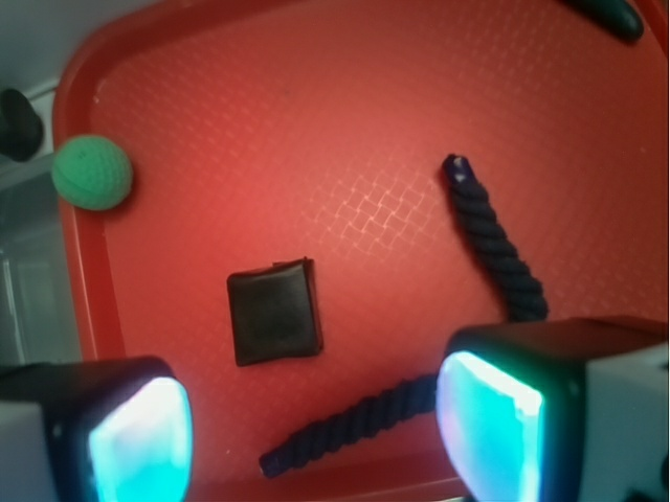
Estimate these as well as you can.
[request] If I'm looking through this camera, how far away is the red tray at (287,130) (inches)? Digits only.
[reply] 8
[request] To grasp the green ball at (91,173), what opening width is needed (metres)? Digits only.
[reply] 0.04
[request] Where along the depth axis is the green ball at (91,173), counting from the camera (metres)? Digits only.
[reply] 0.17
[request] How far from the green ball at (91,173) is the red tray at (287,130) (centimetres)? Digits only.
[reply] 10
